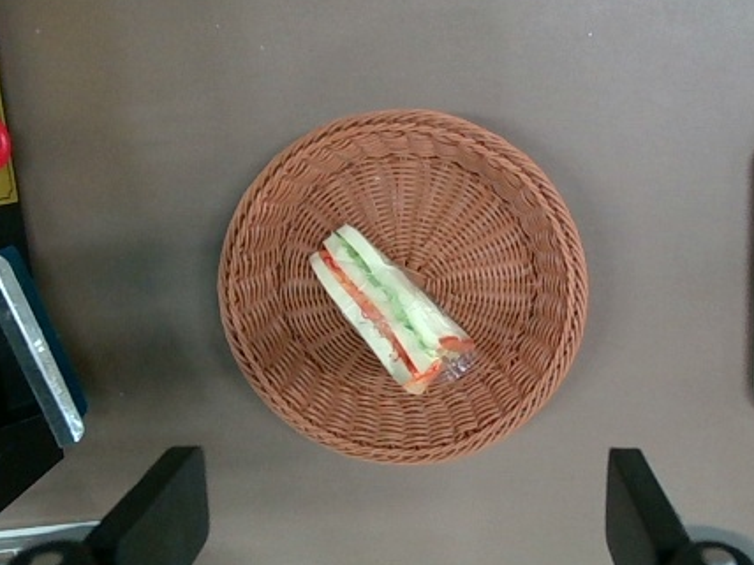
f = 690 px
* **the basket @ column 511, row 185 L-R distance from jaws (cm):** 5 right
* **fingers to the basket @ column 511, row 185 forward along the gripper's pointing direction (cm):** 39
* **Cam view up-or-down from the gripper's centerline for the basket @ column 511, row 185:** up
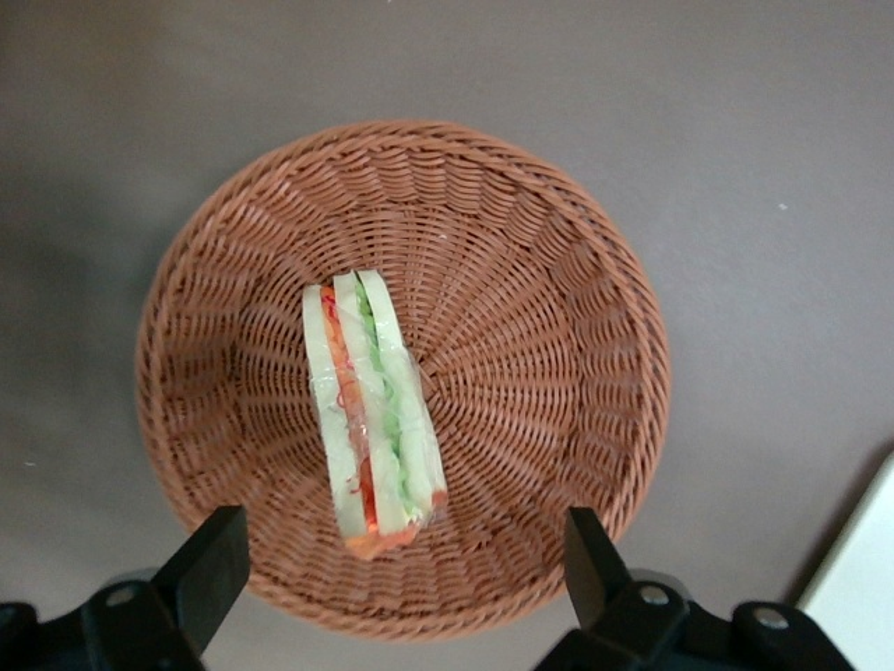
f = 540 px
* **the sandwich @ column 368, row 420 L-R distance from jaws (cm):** 3 left
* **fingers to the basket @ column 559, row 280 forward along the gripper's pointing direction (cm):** 17
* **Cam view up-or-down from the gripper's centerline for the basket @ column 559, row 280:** up
